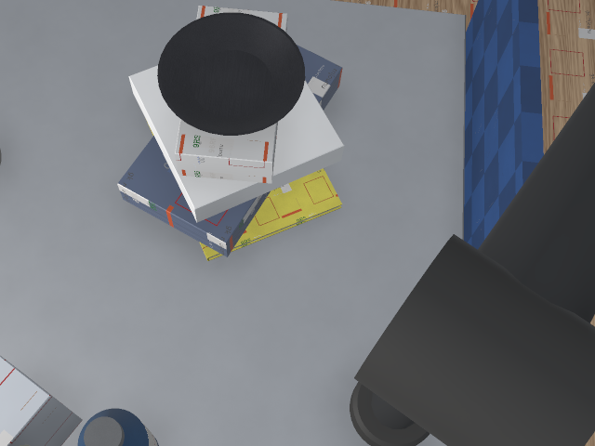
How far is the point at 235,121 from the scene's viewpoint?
73.0 cm

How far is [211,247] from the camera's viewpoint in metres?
0.809

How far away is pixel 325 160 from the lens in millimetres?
797

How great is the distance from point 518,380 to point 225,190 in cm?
54.8

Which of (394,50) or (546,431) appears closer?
(546,431)

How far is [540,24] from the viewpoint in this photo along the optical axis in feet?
6.748

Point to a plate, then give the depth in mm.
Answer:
(231,73), 756 mm

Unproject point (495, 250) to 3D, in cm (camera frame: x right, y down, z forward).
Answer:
(7.3, 1.0, 27.9)

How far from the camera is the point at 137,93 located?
80.0 cm

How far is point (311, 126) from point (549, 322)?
22.33 inches

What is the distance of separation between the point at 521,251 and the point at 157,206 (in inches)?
22.20

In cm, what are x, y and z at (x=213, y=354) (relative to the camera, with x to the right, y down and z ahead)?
(-8.6, 13.5, 77.6)

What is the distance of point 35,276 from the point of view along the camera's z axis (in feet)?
2.626

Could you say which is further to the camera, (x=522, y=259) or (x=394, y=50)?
(x=394, y=50)

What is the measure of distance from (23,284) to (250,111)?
30.4 cm

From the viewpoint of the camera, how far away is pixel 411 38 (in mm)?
948

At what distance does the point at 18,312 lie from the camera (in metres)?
0.784

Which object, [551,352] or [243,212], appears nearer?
[551,352]
